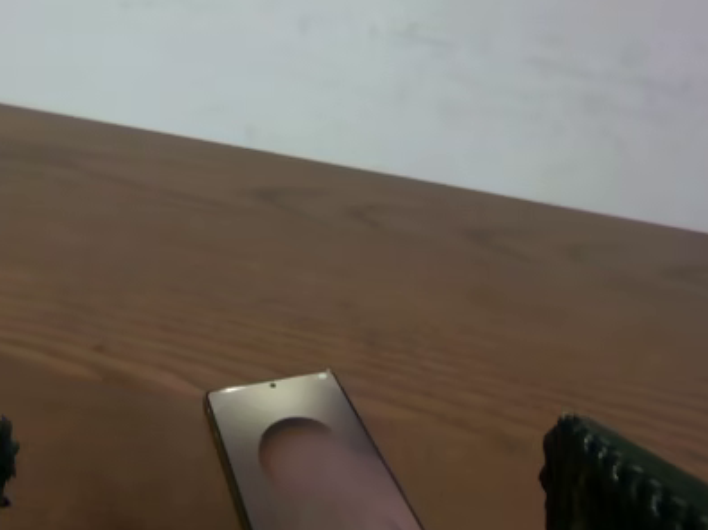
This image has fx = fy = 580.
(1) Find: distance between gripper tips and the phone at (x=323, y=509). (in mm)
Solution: Close to 198 millimetres.
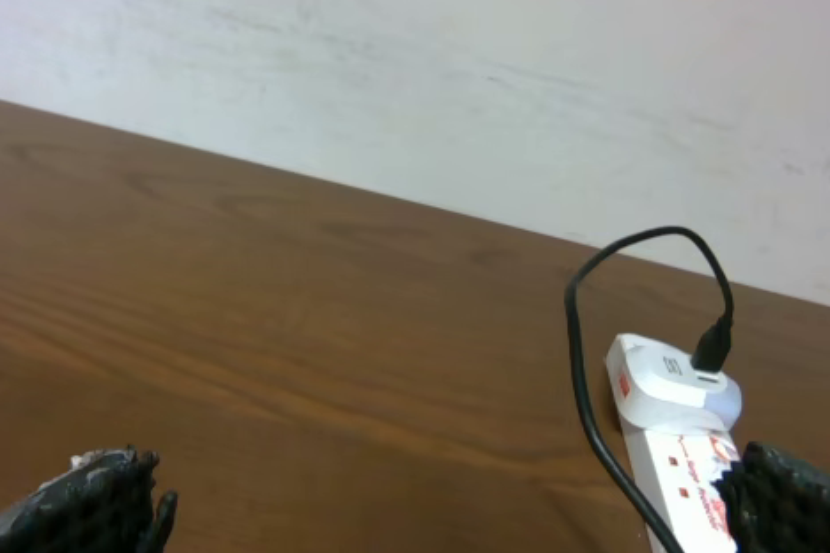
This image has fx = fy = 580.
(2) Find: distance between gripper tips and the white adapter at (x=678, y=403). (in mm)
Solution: Close to 271 millimetres.
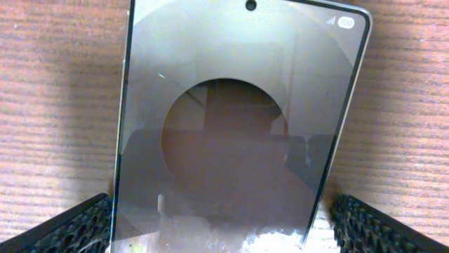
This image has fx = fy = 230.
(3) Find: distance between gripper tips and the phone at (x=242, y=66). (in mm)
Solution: Close to 57 millimetres.
